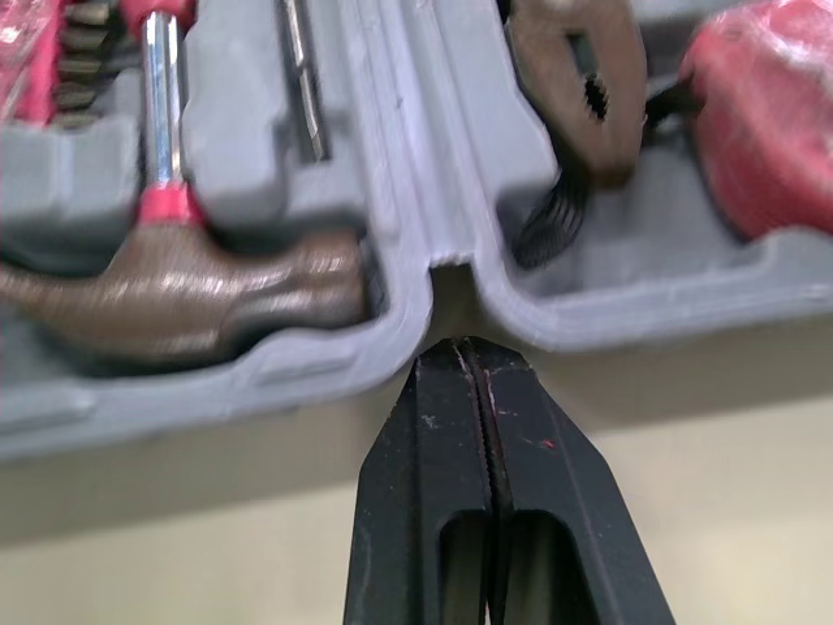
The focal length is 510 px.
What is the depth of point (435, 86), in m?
0.099
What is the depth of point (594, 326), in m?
0.082
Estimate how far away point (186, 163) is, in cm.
10.1
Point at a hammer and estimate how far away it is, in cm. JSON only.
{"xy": [175, 300], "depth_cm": 8.9}
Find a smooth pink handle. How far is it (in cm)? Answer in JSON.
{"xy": [172, 202], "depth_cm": 9.8}
